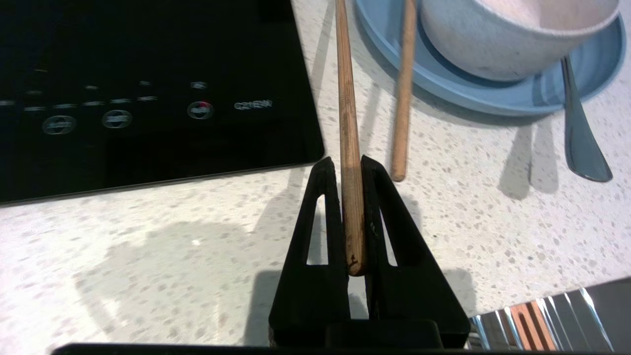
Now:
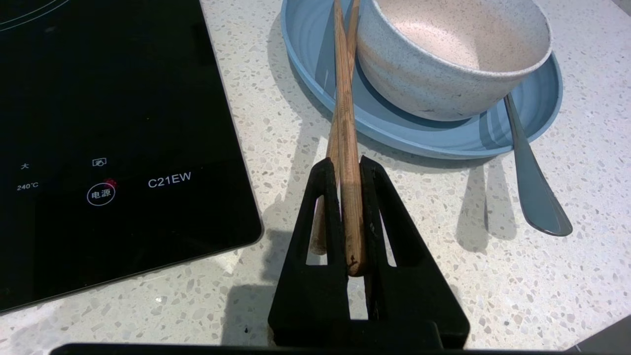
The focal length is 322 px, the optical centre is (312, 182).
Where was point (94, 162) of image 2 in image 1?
[193, 85]
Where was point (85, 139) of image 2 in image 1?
[186, 65]
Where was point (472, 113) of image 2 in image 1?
[527, 72]
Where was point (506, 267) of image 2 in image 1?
[537, 213]
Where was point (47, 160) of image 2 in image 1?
[157, 80]
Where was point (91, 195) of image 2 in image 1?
[191, 110]
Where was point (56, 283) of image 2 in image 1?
[167, 172]
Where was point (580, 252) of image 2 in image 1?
[614, 211]
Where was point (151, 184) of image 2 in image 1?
[236, 106]
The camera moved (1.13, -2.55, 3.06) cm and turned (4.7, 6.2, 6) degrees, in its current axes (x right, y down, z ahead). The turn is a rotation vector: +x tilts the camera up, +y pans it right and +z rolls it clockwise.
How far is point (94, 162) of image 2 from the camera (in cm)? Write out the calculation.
In image 1: (193, 85)
Lens distortion: small
With the camera's turn undone = (193, 85) rotated by (-4.7, -6.2, -6) degrees = (146, 124)
Shift in x = 146 − 94 = 52 px
Pixels from centre = 146 − 312 = -166 px
Depth = (focal length × move right − pixels from centre × move ahead) / shift = (322 × 1.13 − (-166) × 3.06) / 52 = (363.86 − (-507.96)) / 52 = 871.82 / 52 = 16.8 cm
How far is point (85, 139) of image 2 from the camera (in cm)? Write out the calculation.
In image 1: (186, 65)
Lens distortion: small
With the camera's turn undone = (186, 65) rotated by (-4.7, -6.2, -6) degrees = (137, 105)
Shift in x = 137 − 85 = 52 px
Pixels from centre = 137 − 312 = -175 px
Depth = (focal length × move right − pixels from centre × move ahead) / shift = (322 × 1.13 − (-175) × 3.06) / 52 = (363.86 − (-535.5)) / 52 = 899.36 / 52 = 17.3 cm
